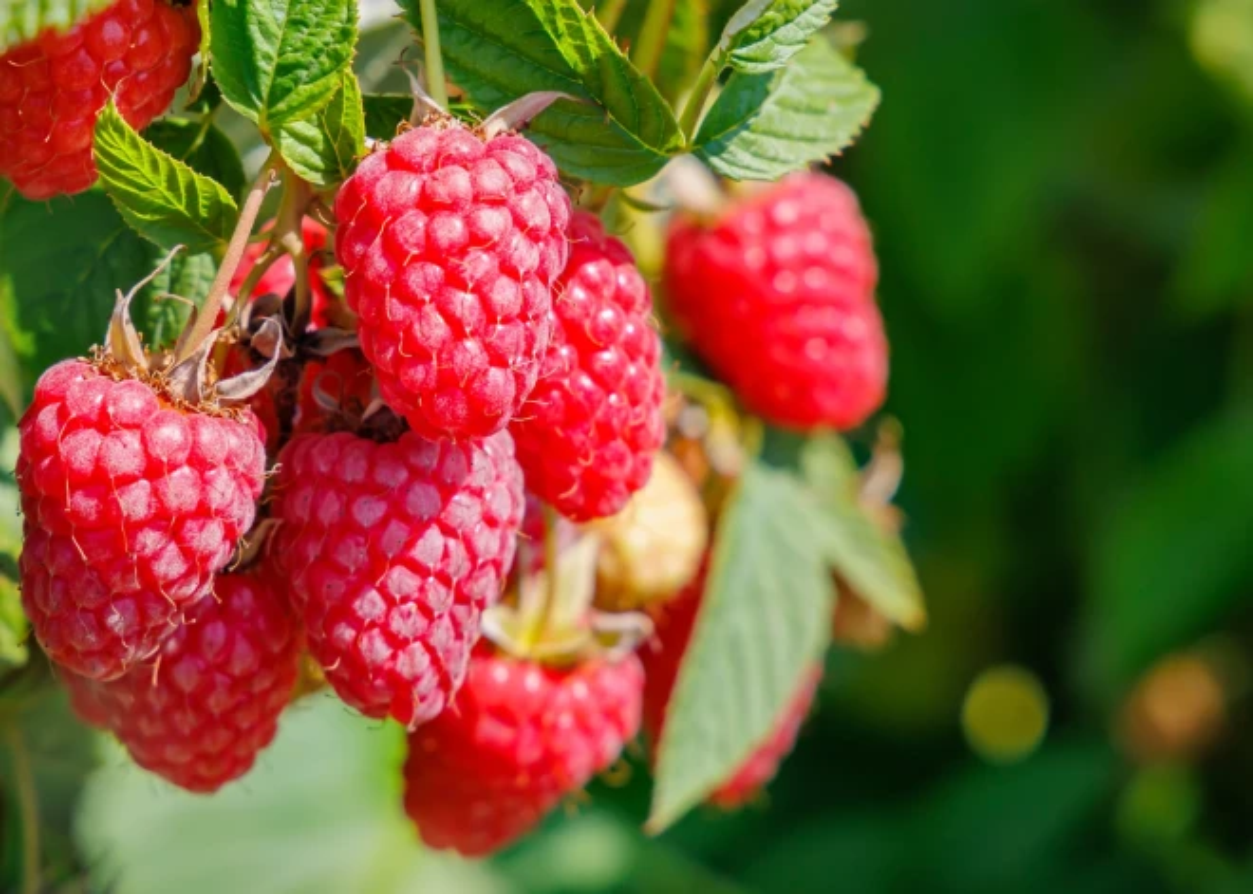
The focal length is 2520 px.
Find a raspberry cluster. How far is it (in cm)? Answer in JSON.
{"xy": [411, 456], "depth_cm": 20.6}
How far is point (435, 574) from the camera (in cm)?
20.7
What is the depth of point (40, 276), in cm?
21.6
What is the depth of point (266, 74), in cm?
19.1
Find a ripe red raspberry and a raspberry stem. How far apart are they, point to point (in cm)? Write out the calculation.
Ripe red raspberry: pixel (452, 272), depth: about 19.3 cm
Raspberry stem: pixel (228, 262), depth: about 18.9 cm
Gap across the image: about 1.7 cm
Depth gap = 19.3 - 18.9 = 0.4 cm
Distance = sqrt(gap across the image^2 + depth gap^2) = sqrt(1.7^2 + 0.4^2) = 1.7 cm
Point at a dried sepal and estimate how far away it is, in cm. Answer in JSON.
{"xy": [259, 374], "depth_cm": 19.6}
